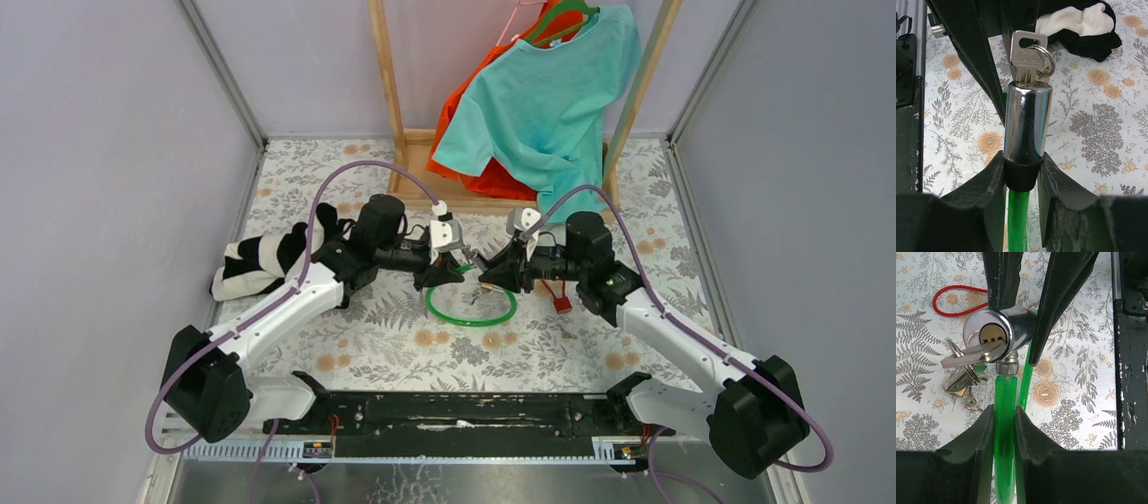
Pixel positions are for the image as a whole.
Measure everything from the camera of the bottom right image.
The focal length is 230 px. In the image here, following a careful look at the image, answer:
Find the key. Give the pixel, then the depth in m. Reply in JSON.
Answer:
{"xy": [971, 355], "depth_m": 0.085}

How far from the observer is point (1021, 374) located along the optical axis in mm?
353

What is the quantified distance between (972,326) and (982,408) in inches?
10.14

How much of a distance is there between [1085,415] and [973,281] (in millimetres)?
296

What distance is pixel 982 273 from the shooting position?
15.89 inches

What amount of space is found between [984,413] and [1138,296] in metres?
0.389

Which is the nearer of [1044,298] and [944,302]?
[1044,298]

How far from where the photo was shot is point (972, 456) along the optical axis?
6.6cm

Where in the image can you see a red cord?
(958, 287)

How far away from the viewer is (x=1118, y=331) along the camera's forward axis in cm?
38.8

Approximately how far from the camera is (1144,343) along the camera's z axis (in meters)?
0.383

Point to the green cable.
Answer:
(1004, 404)

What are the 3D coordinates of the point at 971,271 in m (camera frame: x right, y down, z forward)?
(-0.091, -0.192, 0.404)

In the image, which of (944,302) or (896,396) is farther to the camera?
(944,302)

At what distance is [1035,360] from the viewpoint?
136 millimetres

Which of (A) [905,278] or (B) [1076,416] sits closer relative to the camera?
(B) [1076,416]

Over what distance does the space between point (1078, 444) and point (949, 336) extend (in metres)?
0.260

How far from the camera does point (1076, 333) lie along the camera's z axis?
1.254 ft

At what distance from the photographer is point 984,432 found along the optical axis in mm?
94

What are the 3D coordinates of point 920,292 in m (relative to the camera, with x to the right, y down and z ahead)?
(-0.177, -0.149, 0.383)
